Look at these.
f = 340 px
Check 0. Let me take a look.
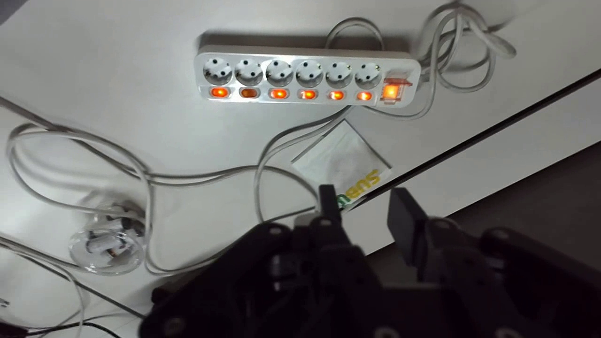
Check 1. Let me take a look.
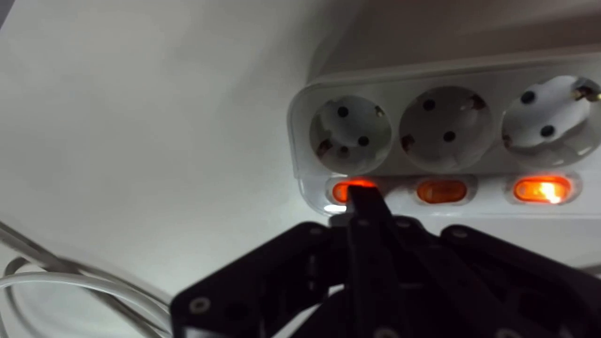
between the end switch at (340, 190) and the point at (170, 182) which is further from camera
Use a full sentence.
From the camera's viewpoint, the farther of the end switch at (340, 190) and the point at (170, 182) is the point at (170, 182).
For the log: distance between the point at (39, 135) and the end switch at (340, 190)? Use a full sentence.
Measured in 3D, the distance from the point at (39, 135) to the end switch at (340, 190) is 22.4 cm.
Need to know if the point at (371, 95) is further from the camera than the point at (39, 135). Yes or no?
no
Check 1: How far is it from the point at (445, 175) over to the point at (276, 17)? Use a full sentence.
The vector from the point at (445, 175) to the point at (276, 17) has a length of 12.2 cm.
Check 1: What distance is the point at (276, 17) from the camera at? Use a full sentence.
By my estimate, the point at (276, 17) is 18.9 cm from the camera.
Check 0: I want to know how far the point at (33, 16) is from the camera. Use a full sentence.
The distance between the lens and the point at (33, 16) is 44.0 cm.
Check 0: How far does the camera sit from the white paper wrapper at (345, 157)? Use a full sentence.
The white paper wrapper at (345, 157) appears at a camera distance of 62.2 cm.
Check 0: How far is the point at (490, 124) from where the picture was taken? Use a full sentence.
The depth of the point at (490, 124) is 63.0 cm.
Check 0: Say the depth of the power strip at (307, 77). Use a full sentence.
The power strip at (307, 77) has a depth from the camera of 50.1 cm.
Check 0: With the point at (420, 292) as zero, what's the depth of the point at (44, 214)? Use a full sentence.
The point at (44, 214) is more remote from the camera than the point at (420, 292) by 53.2 cm.
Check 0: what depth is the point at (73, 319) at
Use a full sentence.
The point at (73, 319) is at a depth of 81.5 cm.
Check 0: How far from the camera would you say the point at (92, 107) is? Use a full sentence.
The depth of the point at (92, 107) is 52.0 cm.
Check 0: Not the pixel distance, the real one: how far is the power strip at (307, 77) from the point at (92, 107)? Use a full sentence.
As the crow flies, the power strip at (307, 77) to the point at (92, 107) is 32.7 cm.
